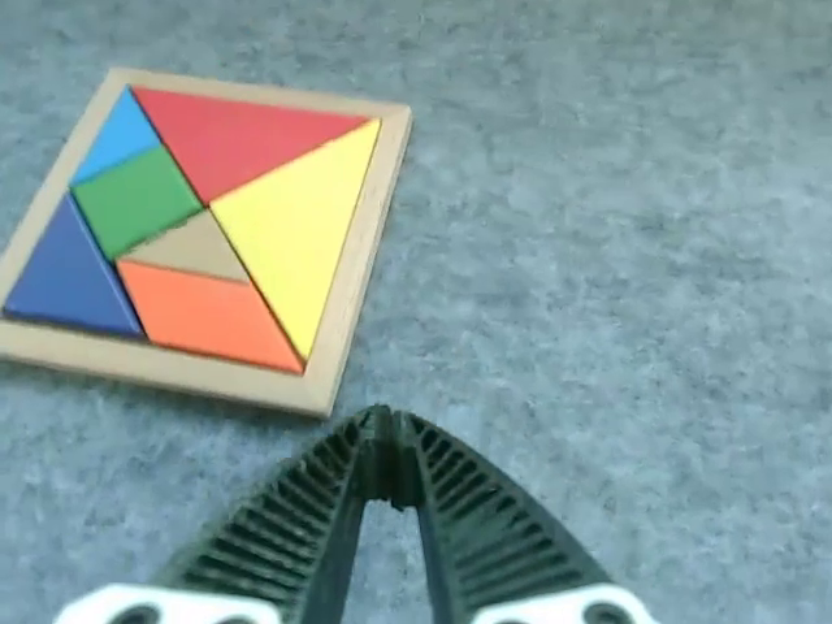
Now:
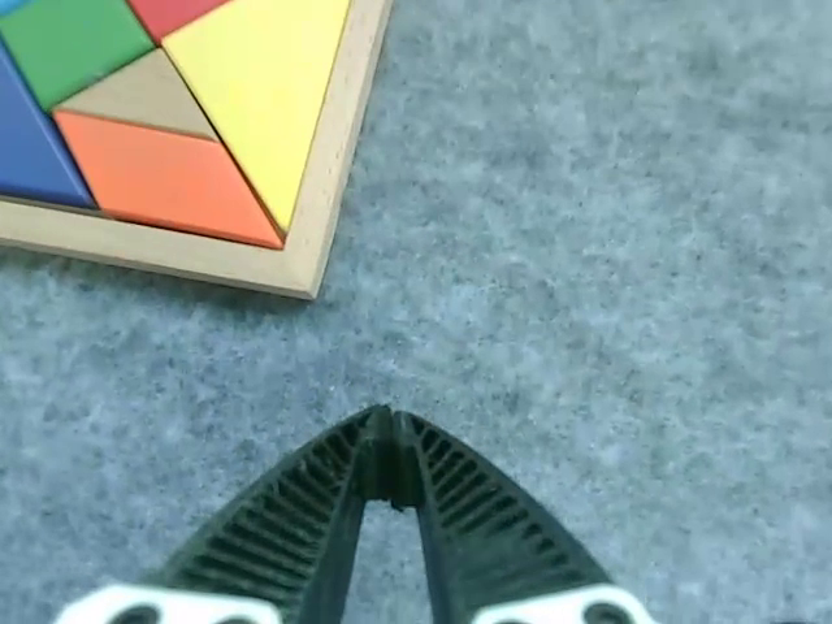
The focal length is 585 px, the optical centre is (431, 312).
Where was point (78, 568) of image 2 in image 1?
out of view
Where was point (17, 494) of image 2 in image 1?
[53, 594]
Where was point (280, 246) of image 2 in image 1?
[300, 372]
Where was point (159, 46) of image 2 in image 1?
[207, 207]
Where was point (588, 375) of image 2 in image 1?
[567, 485]
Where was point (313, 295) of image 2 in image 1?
[328, 414]
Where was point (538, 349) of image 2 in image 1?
[525, 462]
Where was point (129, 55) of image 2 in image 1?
[181, 215]
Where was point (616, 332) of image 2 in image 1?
[592, 448]
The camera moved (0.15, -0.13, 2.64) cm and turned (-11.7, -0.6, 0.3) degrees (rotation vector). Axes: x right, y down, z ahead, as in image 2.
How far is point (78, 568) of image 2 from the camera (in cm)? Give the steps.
Same point in image 1: out of view, so can't triangulate
Depth by eye ≈ 13.6 cm
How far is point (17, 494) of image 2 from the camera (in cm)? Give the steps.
Same point in image 1: (53, 594)
Lens distortion: small
Corrected for the turn = (53, 594) rotated by (11.7, 0.6, -0.3) degrees = (89, 459)
Disparity in x = 89 - 17 = 72 px
Pixels from centre = 89 - 431 = -342 px
Depth = (focal length × move right - pixels from centre × move ahead) / disparity = (585 × 0.15 - (-342) × 2.64) / 72 = (87.75 - (-902.88)) / 72 = 990.63 / 72 = 13.8 cm
